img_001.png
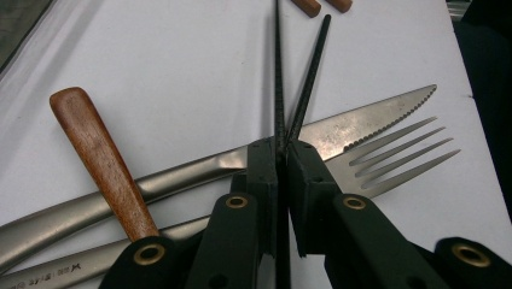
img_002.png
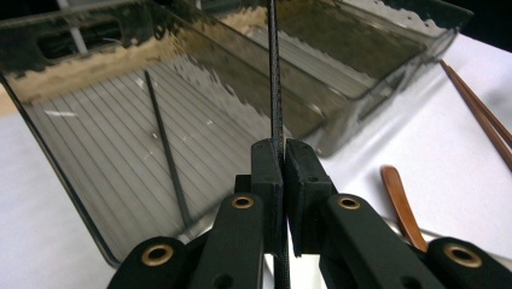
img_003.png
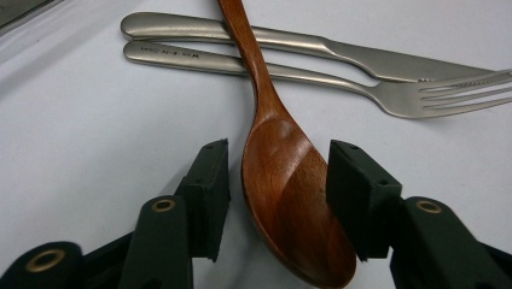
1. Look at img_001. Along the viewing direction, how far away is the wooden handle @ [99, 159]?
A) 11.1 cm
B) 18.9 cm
A)
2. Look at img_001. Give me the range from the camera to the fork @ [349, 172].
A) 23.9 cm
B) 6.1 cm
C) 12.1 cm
C)
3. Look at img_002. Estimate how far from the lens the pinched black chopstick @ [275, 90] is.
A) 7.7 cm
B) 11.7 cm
B)
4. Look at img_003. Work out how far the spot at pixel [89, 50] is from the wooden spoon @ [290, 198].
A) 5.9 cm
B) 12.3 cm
B)
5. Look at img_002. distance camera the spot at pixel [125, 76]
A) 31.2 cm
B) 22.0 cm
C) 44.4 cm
A)
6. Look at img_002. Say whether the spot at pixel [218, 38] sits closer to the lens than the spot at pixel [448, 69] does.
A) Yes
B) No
A)
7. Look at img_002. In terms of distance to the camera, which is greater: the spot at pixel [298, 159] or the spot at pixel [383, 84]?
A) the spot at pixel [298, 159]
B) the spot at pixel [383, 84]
B)
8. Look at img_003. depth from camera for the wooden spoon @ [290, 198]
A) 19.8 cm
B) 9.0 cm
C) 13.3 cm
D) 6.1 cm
B)
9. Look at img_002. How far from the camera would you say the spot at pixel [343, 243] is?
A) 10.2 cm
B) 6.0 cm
B)
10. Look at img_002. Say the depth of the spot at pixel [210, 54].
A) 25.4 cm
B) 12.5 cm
A)
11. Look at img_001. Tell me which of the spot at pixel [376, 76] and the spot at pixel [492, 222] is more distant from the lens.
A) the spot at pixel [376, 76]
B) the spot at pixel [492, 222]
A)
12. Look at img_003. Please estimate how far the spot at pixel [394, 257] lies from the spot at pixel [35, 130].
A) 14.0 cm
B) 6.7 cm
A)
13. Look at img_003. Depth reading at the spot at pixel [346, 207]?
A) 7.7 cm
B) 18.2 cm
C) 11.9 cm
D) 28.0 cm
A)
